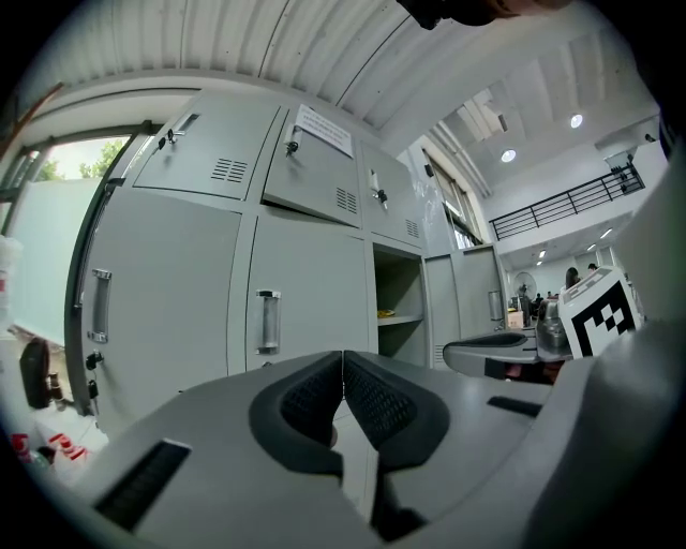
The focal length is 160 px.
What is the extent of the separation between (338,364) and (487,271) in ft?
1.88

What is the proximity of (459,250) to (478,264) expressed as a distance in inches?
3.13

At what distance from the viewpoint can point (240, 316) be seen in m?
0.24

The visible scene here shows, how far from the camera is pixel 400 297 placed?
68.5cm

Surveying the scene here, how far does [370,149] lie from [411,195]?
0.840 ft

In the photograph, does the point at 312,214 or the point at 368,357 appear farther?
the point at 312,214

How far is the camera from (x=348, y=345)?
0.33m

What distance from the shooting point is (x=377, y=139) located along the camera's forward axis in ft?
4.44

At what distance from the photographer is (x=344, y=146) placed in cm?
47.0

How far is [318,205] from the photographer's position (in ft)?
1.16

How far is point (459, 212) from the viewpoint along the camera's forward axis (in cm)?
367.1

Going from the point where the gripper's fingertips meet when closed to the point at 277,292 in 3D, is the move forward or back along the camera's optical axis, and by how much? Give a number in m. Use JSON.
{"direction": "forward", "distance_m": 0.169}

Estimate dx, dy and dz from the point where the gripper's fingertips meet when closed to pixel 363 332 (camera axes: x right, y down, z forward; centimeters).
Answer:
(4.3, 8.9, 25.0)

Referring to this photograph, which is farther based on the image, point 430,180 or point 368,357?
point 430,180

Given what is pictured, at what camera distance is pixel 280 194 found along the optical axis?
0.972 ft

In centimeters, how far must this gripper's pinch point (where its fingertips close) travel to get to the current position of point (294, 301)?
20.6

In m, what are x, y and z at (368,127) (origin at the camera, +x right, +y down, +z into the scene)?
(0.269, -1.474, 1.322)

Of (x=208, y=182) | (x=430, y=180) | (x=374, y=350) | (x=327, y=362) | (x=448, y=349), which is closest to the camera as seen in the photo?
(x=327, y=362)

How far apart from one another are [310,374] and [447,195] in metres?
4.81

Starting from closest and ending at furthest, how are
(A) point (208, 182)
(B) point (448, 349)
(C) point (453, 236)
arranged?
(B) point (448, 349) < (A) point (208, 182) < (C) point (453, 236)

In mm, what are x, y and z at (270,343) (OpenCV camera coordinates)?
(-122, 124, 252)

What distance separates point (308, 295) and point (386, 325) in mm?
542

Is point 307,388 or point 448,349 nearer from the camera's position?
point 307,388

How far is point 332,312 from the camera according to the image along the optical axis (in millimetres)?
330

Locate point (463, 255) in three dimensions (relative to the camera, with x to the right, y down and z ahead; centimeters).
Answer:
(40.7, -5.2, 46.8)

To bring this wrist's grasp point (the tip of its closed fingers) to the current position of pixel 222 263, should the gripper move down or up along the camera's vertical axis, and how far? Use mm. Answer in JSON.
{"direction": "up", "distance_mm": 67}

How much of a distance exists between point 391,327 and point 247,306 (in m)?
0.62
